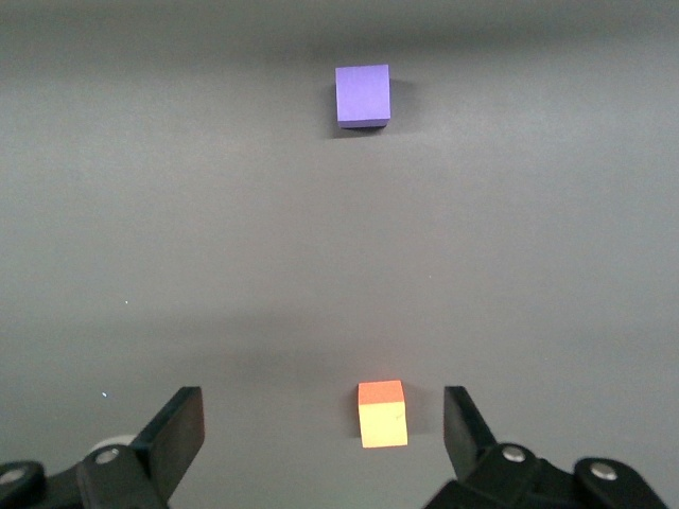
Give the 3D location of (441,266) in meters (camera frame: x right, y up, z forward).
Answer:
(0.135, -0.014, 0.558)

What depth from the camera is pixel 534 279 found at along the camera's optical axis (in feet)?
1.821

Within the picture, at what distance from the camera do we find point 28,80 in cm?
54.0

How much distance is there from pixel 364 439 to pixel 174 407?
463mm

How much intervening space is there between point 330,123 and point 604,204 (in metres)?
0.374

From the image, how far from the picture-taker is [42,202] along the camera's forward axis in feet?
1.857

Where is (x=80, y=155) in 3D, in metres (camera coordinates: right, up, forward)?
(-0.357, 0.137, 0.553)

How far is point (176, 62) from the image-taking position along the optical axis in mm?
528

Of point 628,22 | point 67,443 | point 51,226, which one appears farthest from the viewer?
point 67,443

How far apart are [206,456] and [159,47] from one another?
58.5cm

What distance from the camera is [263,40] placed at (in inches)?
20.47

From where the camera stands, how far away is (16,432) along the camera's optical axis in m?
0.627

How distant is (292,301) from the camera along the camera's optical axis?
1.884 ft

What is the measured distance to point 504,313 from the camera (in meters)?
0.564

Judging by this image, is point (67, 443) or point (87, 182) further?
point (67, 443)

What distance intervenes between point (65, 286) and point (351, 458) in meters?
0.488

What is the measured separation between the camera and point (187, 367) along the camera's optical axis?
0.598 m

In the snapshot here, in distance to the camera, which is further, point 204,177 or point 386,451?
point 386,451

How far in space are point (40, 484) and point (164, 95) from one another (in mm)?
536

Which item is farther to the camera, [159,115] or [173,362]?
[173,362]

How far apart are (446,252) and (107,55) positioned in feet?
1.692

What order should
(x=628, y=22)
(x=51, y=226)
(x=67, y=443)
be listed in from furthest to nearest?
(x=67, y=443), (x=51, y=226), (x=628, y=22)

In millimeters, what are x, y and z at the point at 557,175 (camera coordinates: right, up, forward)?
(280, 105, 532)
